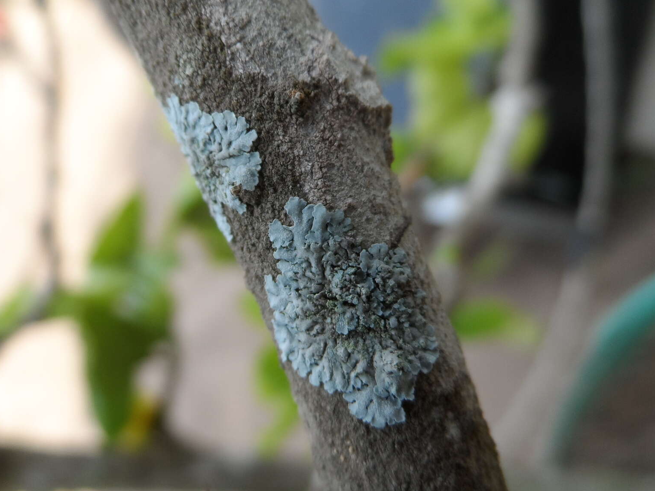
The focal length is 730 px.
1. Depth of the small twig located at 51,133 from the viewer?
20.3 centimetres
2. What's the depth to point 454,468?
8.9 centimetres
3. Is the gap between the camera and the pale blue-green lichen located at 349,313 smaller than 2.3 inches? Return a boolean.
false
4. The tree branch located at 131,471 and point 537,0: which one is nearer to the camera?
the tree branch located at 131,471
